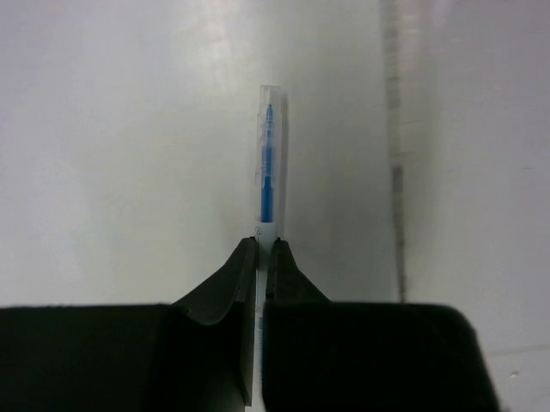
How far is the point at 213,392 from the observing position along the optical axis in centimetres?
6.0

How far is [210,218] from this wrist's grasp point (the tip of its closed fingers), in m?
0.029

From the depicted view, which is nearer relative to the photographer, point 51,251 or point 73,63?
point 73,63

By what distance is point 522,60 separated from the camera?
0.131 meters

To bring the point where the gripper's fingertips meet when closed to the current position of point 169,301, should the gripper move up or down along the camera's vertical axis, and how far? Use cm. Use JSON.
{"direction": "down", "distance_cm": 3.1}

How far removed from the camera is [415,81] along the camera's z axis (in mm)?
136

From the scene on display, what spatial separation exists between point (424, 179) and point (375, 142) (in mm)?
28

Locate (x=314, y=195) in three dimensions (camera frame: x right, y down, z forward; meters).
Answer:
(0.016, -0.005, 0.153)

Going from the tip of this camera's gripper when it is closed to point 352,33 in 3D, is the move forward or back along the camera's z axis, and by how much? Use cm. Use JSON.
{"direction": "back", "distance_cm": 1.8}

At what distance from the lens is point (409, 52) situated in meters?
0.132

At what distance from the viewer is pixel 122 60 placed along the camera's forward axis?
0.446 feet

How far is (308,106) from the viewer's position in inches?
5.52

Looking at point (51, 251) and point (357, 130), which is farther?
point (51, 251)

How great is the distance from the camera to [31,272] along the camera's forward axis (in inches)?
6.64

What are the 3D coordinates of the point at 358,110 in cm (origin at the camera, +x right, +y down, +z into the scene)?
(3.4, -4.0, 14.0)

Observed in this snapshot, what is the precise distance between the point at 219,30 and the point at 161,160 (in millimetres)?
59

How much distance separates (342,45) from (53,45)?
4.57 inches

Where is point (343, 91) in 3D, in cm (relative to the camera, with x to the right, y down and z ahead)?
(2.7, -4.7, 13.8)

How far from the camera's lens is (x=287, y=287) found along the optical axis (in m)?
0.090

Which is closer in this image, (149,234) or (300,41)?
(300,41)

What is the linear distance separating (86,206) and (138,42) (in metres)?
0.077

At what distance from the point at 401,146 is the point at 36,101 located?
0.157 m

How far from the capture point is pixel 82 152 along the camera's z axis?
0.148 meters

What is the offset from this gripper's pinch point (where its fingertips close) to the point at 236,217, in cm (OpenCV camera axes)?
(-1.3, -1.3, 0.8)
